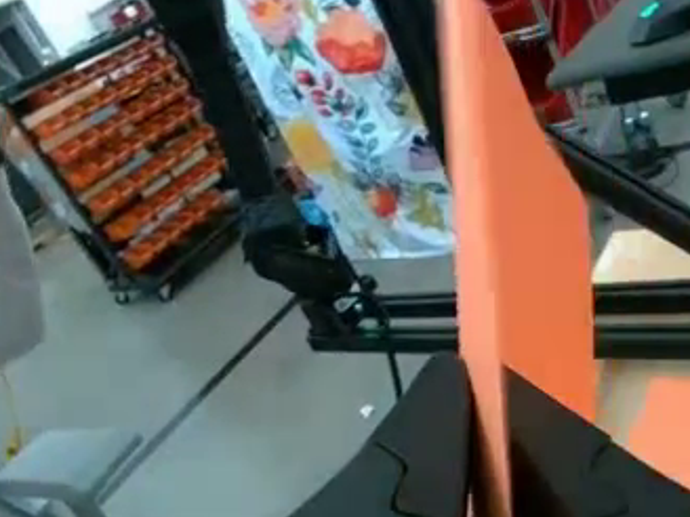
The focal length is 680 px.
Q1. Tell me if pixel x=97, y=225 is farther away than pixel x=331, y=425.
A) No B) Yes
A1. B

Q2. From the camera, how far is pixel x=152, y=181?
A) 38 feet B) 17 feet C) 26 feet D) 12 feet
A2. D

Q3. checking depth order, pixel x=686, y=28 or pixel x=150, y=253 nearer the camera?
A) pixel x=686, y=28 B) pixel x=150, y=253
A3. A

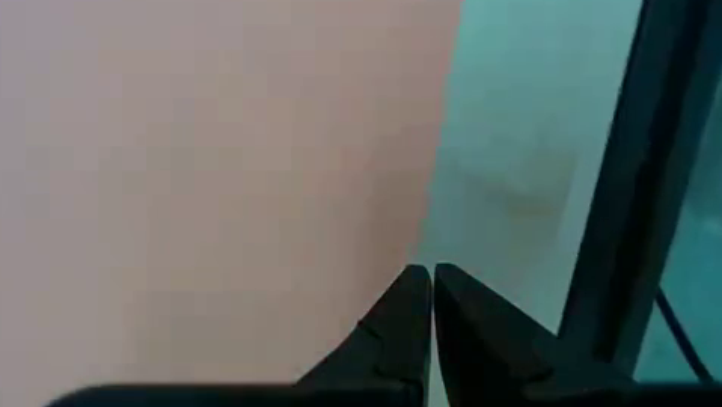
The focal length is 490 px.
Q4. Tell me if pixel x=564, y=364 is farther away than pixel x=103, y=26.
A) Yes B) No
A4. B

